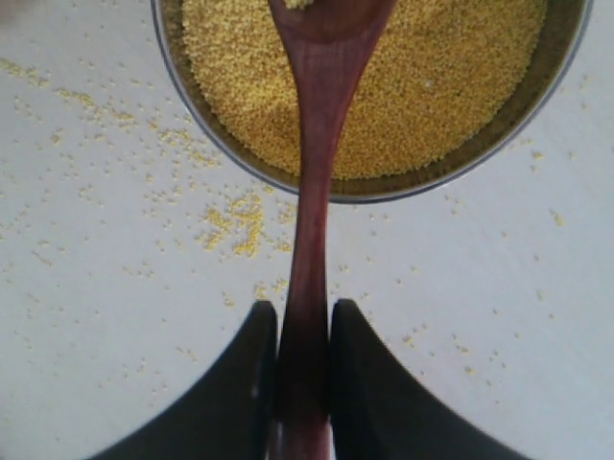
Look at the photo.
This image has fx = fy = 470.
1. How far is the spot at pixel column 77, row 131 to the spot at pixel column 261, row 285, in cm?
12.4 centimeters
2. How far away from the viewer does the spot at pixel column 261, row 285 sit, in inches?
9.5 inches
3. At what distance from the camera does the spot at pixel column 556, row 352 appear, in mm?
221 millimeters
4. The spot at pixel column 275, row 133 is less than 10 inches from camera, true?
yes
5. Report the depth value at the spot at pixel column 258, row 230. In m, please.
0.237 meters
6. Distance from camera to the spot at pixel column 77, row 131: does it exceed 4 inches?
yes
